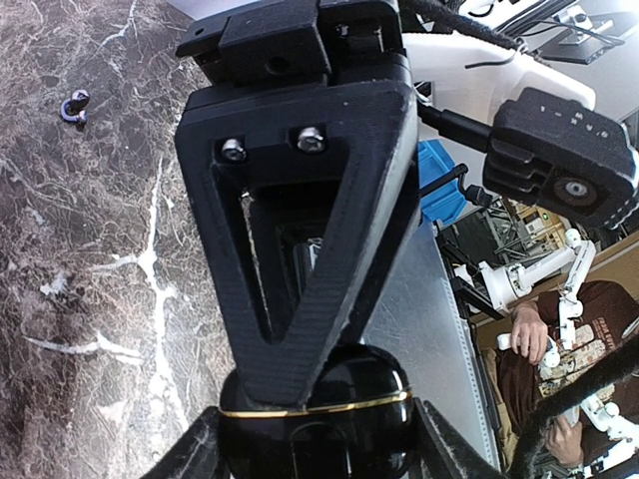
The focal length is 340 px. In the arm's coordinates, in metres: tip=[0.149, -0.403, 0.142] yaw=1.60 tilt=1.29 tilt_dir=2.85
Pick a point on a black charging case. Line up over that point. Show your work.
Black charging case: pixel (315, 434)
Going straight down, the gripper lands at: (319, 422)
Gap right in the picture ≈ -0.014 m
Gap up in the picture ≈ -0.008 m
Picture right, in the arm's axes = (cos(yaw), sin(yaw)) = (cos(1.60), sin(1.60)) = (-0.029, 1.000)
Picture up, in the arm's axes = (-sin(yaw), cos(yaw)) = (-1.000, -0.029)
Move = gap right * picture right + gap up * picture up = -0.014 * (-0.029, 1.000) + (-0.008) * (-1.000, -0.029) = (0.008, -0.014) m
New position = tip + move = (0.149, -0.403) + (0.008, -0.014) = (0.157, -0.417) m
Distance to move = sqrt(0.008^2 + (-0.014)^2) = 0.016 m
Lined up to begin with (within 0.02 m)? 0.016 < 0.02, so yes
